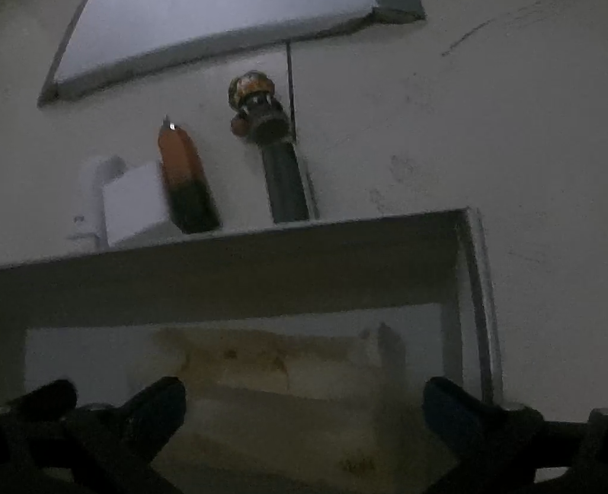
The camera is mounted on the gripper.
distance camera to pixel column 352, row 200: 33 centimeters
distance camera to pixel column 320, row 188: 34 centimeters
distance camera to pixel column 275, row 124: 34 centimeters
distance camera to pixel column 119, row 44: 43 centimeters
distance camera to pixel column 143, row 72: 43 centimeters
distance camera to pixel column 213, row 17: 41 centimeters
